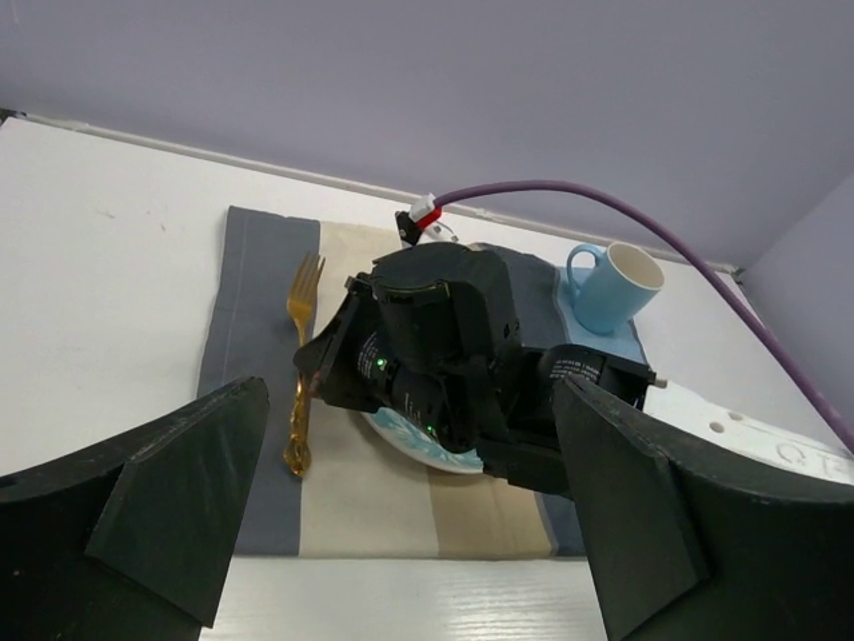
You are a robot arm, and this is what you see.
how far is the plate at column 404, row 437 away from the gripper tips approximately 33.8 cm
